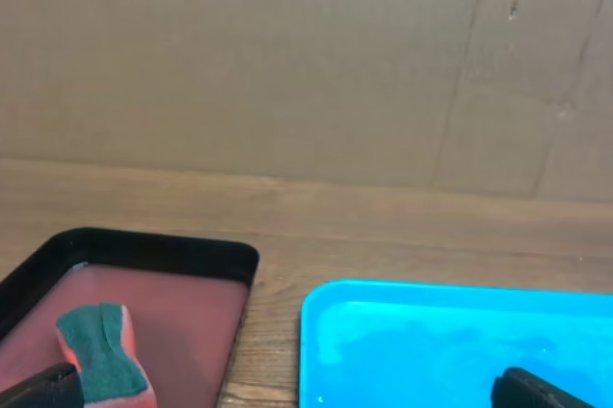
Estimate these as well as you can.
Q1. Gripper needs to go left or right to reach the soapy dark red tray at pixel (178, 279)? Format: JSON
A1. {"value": "left"}

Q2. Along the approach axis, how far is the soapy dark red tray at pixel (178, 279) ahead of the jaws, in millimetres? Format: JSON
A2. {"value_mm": 264}

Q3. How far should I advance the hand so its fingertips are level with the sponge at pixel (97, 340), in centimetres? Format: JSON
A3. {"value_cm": 15.6}

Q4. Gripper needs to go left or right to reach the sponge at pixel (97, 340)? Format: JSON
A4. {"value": "left"}

